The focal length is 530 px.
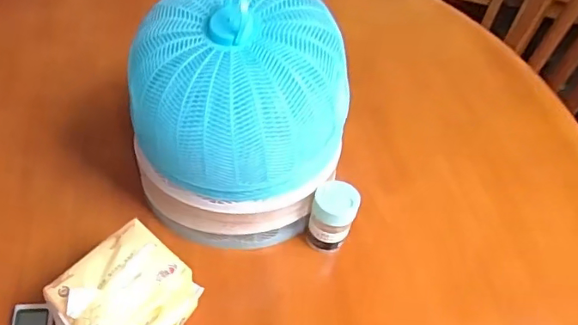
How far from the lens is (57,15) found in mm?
909

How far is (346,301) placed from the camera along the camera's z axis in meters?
0.60

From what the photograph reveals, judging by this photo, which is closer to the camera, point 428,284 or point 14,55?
point 428,284

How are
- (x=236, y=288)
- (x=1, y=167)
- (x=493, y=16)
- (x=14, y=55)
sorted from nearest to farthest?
(x=236, y=288) < (x=1, y=167) < (x=14, y=55) < (x=493, y=16)

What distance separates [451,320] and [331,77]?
29.9cm

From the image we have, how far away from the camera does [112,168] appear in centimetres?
69.2

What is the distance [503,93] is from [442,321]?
37.3cm

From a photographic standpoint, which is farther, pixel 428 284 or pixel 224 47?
pixel 428 284

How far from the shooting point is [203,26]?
0.53 meters

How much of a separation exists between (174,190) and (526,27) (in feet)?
2.94

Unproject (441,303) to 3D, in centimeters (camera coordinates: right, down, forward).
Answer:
(16.8, 16.1, 62.4)

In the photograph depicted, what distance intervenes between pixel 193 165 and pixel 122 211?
0.585 feet

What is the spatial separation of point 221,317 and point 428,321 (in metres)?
0.23

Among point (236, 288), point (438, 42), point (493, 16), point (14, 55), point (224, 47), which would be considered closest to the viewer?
point (224, 47)

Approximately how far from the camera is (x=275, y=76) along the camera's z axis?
1.714 feet

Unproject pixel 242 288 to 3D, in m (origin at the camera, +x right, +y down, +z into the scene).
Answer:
(-0.053, 0.142, 0.590)

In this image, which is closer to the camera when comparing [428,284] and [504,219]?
[428,284]

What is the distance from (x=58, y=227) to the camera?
2.019ft

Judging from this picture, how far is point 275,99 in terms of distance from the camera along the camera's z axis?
1.690ft

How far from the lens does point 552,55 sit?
118.3 cm

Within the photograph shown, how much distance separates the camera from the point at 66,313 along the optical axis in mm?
457

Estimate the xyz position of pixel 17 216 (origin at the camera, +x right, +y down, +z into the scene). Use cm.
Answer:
(-33.7, 6.4, 61.2)

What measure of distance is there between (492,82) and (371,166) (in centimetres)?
24.4
